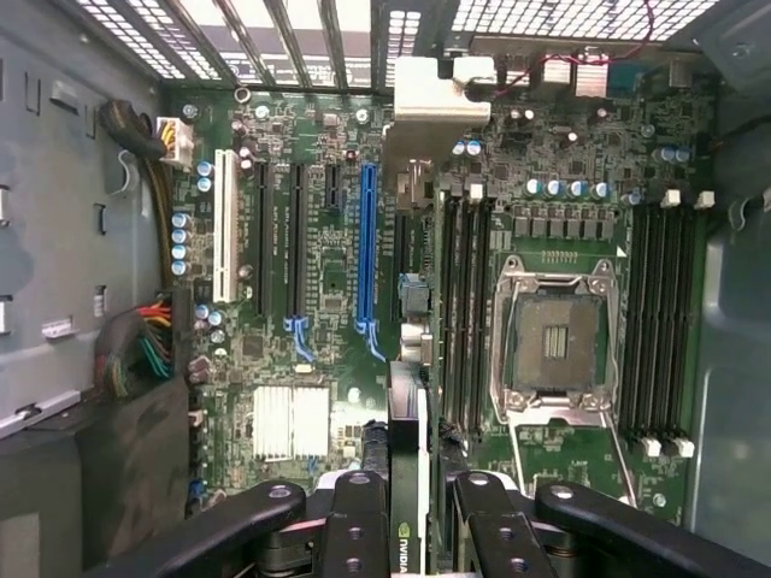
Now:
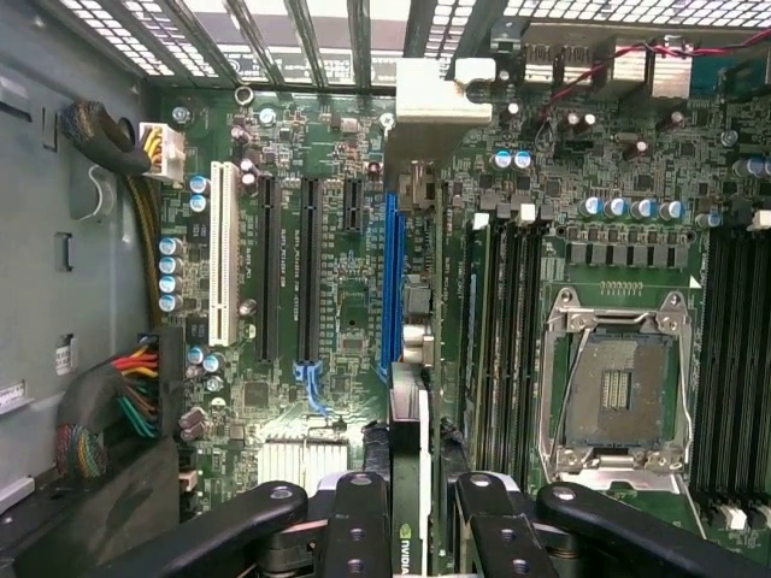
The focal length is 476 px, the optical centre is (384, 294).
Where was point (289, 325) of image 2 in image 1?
[280, 287]
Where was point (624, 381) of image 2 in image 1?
[562, 334]
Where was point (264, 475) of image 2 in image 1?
[259, 413]
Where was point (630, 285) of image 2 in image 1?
[567, 254]
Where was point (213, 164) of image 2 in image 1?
[217, 151]
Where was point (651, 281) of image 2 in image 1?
[584, 250]
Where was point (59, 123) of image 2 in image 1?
[97, 117]
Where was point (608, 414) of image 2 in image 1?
[549, 363]
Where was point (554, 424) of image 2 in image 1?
[503, 371]
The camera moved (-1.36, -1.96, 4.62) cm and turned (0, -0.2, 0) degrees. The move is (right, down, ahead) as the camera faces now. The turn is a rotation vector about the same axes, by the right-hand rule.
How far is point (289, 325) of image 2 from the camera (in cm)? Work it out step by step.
Match in image 1: (280, 287)
Lens distortion: small
With the camera's turn undone = (280, 287) rotated by (0, 0.2, 0) degrees = (282, 287)
Disparity in y = 287 - 325 = -38 px
Pixels from centre = 287 - 294 = -7 px
Depth = (focal length * move down - pixels from centre * move ahead) / disparity = (476 * (-1.96) - (-7) * 4.62) / (-38) = (-932.96 - (-32.34)) / (-38) = -900.62 / (-38) = 23.7 cm
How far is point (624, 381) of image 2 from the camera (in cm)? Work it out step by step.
Match in image 1: (562, 334)
Lens distortion: small
With the camera's turn undone = (562, 334) rotated by (0, 0.2, 0) degrees = (564, 334)
Disparity in x = 564 - 624 = -60 px
Pixels from centre = 564 - 384 = 180 px
Depth = (focal length * move right - pixels from centre * move ahead) / disparity = (476 * (-1.36) - 180 * 4.62) / (-60) = (-647.36 - 831.6) / (-60) = -1478.96 / (-60) = 24.6 cm
